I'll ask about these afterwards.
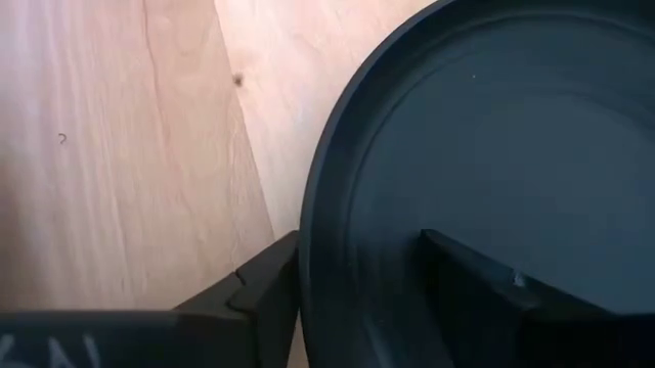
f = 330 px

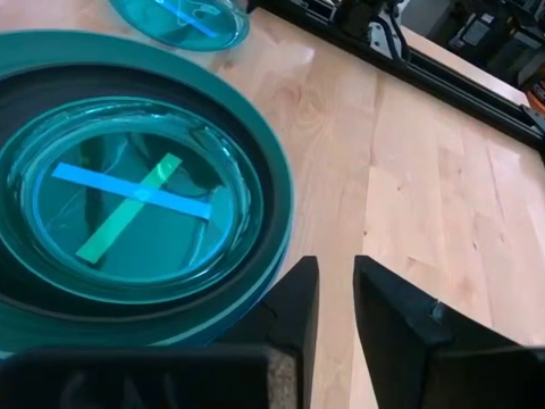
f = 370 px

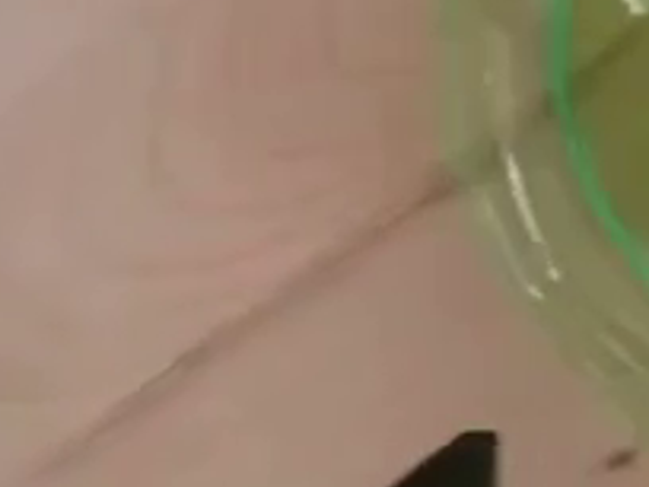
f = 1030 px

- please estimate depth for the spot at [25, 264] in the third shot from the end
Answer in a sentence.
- The spot at [25, 264] in the third shot from the end sits 96 mm from the camera.
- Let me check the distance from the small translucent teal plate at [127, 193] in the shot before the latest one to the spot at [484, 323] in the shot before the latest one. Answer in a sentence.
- The spot at [484, 323] in the shot before the latest one lies at a distance from the small translucent teal plate at [127, 193] in the shot before the latest one of about 319 mm.
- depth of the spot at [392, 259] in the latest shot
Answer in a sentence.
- The depth of the spot at [392, 259] in the latest shot is 164 mm.
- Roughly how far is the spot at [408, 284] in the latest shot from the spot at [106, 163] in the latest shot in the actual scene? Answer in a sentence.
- Measured point to point, the spot at [408, 284] in the latest shot and the spot at [106, 163] in the latest shot are 49 mm apart.
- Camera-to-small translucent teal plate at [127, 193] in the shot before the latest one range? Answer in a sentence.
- The camera sees the small translucent teal plate at [127, 193] in the shot before the latest one at a depth of 246 mm.
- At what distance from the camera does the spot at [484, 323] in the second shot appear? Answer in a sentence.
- The range from the camera to the spot at [484, 323] in the second shot is 320 mm.
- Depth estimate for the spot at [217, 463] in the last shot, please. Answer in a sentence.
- In camera coordinates, the spot at [217, 463] in the last shot has a depth of 178 mm.
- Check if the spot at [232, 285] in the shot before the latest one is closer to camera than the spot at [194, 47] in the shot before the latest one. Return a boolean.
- True
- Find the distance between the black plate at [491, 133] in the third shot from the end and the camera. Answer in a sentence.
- Seen from the camera, the black plate at [491, 133] in the third shot from the end lies at a depth of 108 mm.
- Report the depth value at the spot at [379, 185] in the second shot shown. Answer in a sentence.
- Along the camera's viewing axis, the spot at [379, 185] in the second shot shown is 378 mm out.
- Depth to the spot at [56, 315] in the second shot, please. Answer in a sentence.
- In camera coordinates, the spot at [56, 315] in the second shot has a depth of 182 mm.
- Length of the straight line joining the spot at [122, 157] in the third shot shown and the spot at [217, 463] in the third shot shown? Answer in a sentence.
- In the real scene, the spot at [122, 157] in the third shot shown and the spot at [217, 463] in the third shot shown are separated by 52 mm, point to point.
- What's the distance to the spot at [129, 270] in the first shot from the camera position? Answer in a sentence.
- By my estimate, the spot at [129, 270] in the first shot is 99 mm from the camera.
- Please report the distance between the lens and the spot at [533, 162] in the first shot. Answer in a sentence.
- The spot at [533, 162] in the first shot appears at a camera distance of 109 mm.
